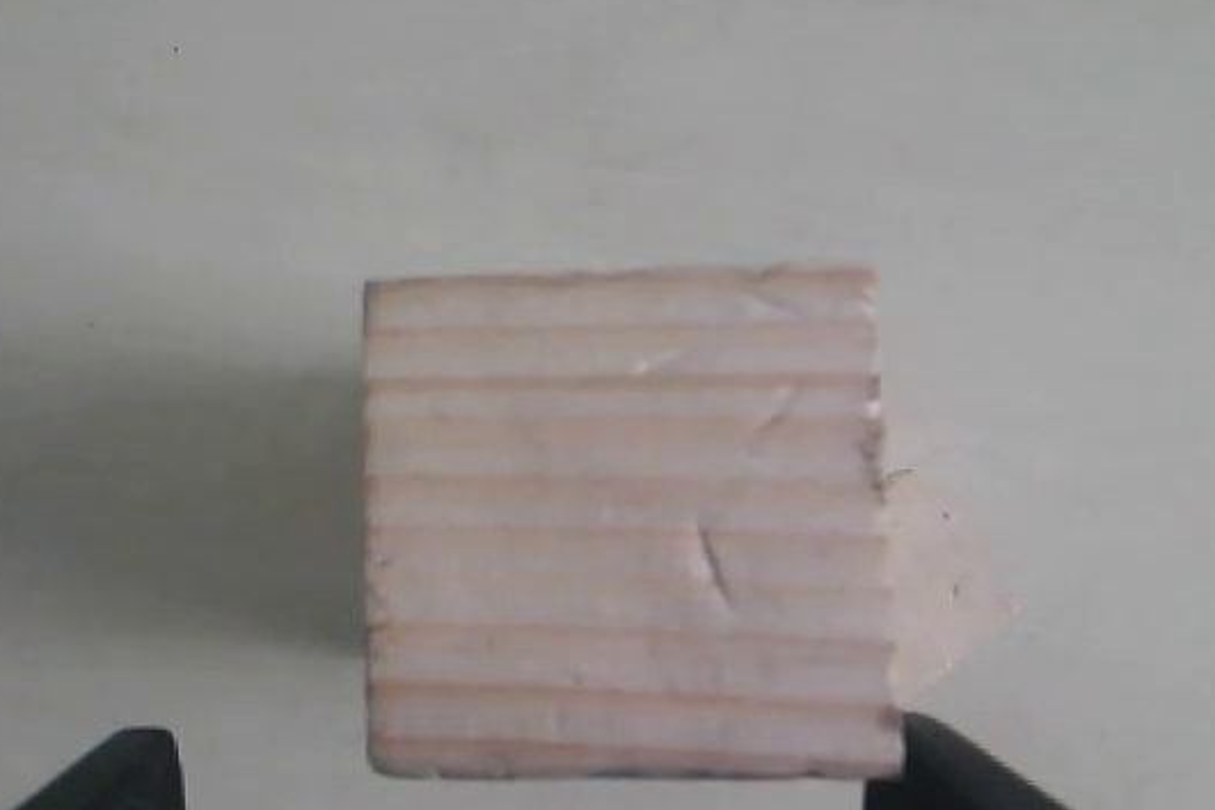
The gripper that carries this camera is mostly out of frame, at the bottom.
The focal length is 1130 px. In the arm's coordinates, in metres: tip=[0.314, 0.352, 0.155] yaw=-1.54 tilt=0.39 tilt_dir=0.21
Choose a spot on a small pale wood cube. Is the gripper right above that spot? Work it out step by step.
Small pale wood cube: pixel (630, 536)
Going straight down, the gripper lands at: (553, 638)
Offset right in the image ~ 0.010 m
Offset up in the image ~ 0.029 m
Image right, in the arm's axes = (cos(yaw), sin(yaw)) = (cos(-1.54), sin(-1.54)) = (0.031, -1.000)
Image up, in the arm's axes = (-sin(yaw), cos(yaw)) = (1.000, 0.031)
Move = offset right * image right + offset up * image up = 0.010 * (0.031, -1.000) + 0.029 * (1.000, 0.031) = (0.029, -0.009) m
Goal = tip + move = (0.314, 0.352) + (0.029, -0.009) = (0.343, 0.343) m
Distance to move = sqrt(0.029**2 + (-0.009)**2) = 0.030 m
Lined up (within 0.02 m)? 0.030 >= 0.02, so no
